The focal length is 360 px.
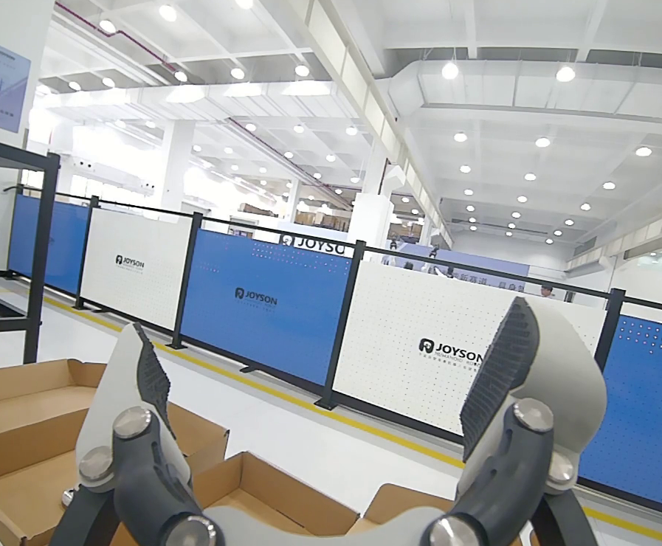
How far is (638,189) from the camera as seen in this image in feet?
17.704

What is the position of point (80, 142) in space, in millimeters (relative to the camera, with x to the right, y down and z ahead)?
(-4142, -2110, 5779)

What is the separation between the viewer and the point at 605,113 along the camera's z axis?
3.971 meters

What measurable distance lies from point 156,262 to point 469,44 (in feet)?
11.724

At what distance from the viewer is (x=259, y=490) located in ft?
1.670

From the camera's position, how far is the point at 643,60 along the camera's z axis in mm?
3297

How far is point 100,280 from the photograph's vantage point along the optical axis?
9.295ft

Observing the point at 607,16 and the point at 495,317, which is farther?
the point at 607,16

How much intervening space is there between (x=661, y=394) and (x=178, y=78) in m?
5.914

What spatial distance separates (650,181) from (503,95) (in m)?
2.978

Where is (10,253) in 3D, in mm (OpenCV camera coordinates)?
(-2903, -162, 3119)

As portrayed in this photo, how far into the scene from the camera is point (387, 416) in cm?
201.3

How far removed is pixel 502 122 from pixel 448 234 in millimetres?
2652

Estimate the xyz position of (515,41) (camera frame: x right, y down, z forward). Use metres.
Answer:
(1.747, -2.199, 3.320)

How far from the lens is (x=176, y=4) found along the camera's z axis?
11.488ft

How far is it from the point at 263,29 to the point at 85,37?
2184 millimetres

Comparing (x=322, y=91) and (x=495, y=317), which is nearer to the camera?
(x=495, y=317)

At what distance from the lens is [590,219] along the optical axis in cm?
653.5

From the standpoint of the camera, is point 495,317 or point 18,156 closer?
point 18,156

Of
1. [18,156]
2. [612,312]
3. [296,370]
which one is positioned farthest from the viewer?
[296,370]

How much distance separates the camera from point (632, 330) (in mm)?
1484

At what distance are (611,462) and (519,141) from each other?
4.429 metres

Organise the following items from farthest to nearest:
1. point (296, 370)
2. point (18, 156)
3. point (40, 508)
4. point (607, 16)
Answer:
point (607, 16) → point (296, 370) → point (18, 156) → point (40, 508)
